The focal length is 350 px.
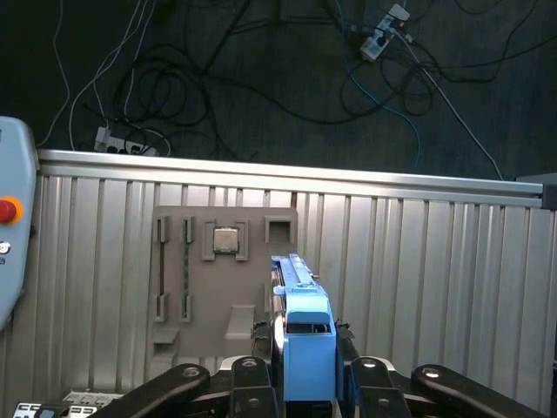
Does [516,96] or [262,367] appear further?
[516,96]

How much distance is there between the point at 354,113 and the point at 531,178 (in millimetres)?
710

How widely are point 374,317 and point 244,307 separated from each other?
193 millimetres

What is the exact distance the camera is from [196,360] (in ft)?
1.632

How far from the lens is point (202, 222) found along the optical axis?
484 mm

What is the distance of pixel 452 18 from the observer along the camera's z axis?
52.87 inches

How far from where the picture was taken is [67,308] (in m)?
0.493

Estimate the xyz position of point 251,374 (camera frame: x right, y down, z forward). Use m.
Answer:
(-0.008, 0.050, 0.106)

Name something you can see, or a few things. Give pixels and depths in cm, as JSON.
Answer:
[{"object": "disk", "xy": [308, 348], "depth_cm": 13.4}, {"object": "ribbed table", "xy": [435, 261], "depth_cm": 51.4}, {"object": "processor chip", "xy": [225, 239], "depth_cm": 48.1}, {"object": "thin memory stick", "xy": [186, 270], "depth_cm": 48.2}]

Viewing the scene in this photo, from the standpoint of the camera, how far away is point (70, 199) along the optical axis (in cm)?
49.0

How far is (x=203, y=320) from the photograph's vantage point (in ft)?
1.620

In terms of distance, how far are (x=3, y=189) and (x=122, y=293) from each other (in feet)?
0.683

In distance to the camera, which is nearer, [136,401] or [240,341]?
[136,401]

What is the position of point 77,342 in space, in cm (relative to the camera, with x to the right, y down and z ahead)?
(-29.2, 18.7, 49.4)

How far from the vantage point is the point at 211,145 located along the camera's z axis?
132.4 cm

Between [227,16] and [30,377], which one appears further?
[227,16]

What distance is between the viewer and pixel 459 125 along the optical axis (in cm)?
135.5

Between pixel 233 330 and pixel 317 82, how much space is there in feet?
3.810
